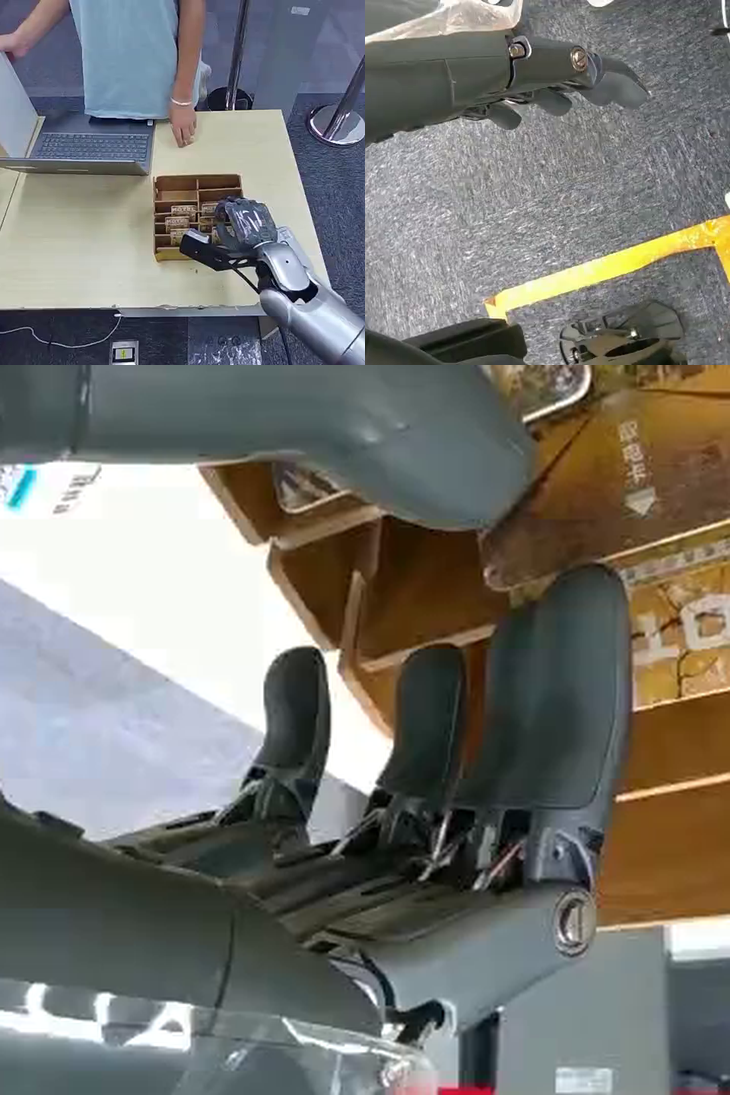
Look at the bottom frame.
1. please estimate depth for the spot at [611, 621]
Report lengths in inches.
The depth is 5.2 inches.
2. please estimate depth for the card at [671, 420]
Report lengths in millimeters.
Roughly 125 millimeters.
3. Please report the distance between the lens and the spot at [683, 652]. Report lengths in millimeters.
Depth: 141 millimeters.
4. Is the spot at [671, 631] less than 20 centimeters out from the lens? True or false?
true
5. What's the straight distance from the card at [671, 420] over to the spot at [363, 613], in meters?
Looks like 0.082 meters.
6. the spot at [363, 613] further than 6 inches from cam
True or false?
true
